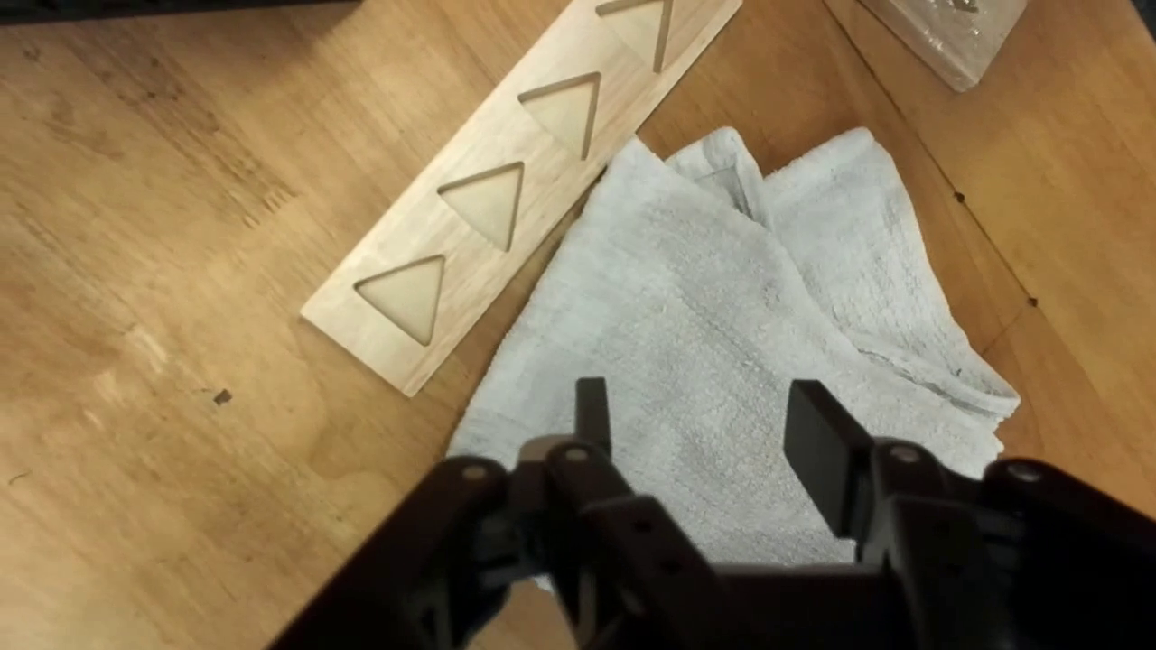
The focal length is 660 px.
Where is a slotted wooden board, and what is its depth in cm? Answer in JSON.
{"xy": [542, 181], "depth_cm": 26.5}
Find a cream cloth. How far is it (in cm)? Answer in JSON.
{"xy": [687, 316], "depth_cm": 29.1}
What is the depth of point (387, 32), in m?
0.259
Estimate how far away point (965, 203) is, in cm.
32.7
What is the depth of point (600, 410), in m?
0.144
